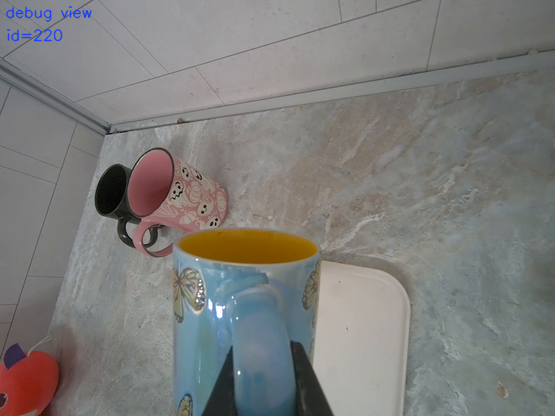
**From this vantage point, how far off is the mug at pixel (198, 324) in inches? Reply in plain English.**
The camera depth at the mug at pixel (198, 324) is 3.9 inches.

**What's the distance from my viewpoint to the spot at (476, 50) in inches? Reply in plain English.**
Seen from the camera, the spot at (476, 50) lies at a depth of 11.9 inches.

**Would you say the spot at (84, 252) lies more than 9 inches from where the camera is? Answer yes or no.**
yes

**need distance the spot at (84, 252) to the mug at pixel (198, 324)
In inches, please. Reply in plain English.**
Straight-line distance, the spot at (84, 252) to the mug at pixel (198, 324): 22.7 inches.

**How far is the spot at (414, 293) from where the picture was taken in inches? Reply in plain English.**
The spot at (414, 293) has a depth from the camera of 9.9 inches.

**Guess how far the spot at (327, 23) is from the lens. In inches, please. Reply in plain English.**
The spot at (327, 23) is at a depth of 11.8 inches.

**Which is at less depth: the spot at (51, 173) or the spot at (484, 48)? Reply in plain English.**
Of the spot at (484, 48) and the spot at (51, 173), the one nearer the lens is the spot at (484, 48).

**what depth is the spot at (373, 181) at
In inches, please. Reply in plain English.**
Along the camera's viewing axis, the spot at (373, 181) is 11.8 inches out.

